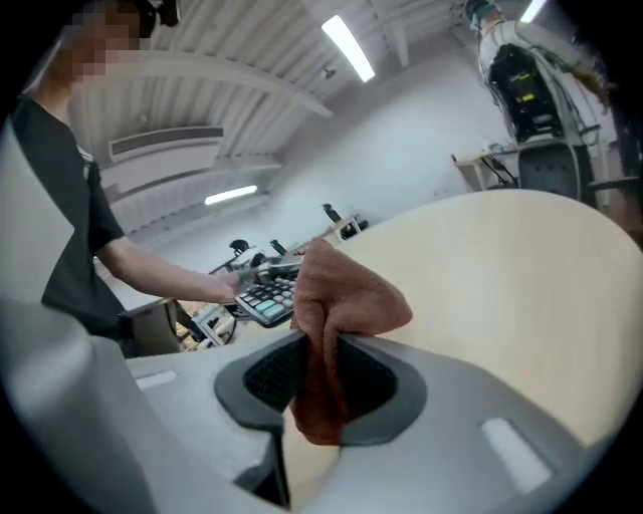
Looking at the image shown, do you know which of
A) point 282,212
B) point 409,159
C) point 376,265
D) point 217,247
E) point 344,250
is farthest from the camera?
point 282,212

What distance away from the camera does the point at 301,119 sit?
244.6 cm

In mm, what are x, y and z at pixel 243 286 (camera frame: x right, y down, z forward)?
(-154, 62, 274)

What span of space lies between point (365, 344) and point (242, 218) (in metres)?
4.791

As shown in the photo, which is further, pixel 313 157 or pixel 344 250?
pixel 313 157

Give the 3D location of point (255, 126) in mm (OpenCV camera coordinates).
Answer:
(-1140, -2207, 2014)

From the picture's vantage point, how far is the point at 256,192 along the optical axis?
3970mm

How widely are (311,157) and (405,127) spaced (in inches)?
78.08

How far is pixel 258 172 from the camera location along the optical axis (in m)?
3.362

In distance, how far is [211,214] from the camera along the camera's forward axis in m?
2.962

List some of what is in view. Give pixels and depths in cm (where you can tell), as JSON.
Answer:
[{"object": "calculator", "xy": [263, 293]}, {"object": "cloth", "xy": [336, 301], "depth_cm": 10.5}]

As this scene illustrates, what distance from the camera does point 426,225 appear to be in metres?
0.436

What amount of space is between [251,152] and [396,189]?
3.026 m

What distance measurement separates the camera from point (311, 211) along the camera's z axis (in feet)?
12.253

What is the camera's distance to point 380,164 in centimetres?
254.8

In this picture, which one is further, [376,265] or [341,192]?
[341,192]

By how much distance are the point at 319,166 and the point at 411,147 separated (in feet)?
6.207

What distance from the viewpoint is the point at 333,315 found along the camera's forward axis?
3.94 inches
